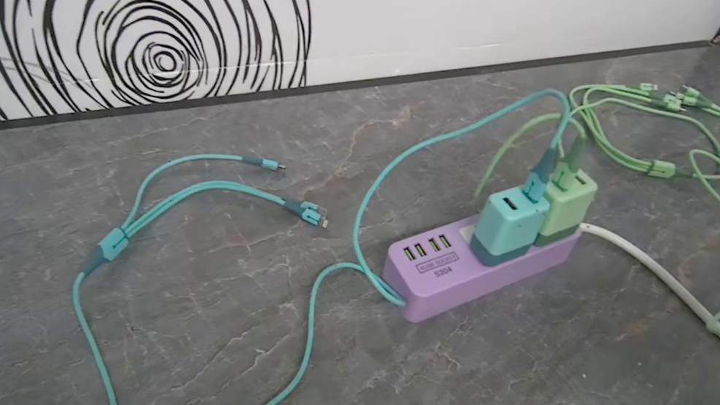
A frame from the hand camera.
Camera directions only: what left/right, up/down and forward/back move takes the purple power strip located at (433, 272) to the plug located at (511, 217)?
Right 48 mm, up 34 mm and back 27 mm.
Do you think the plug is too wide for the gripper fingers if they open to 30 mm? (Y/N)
Y.
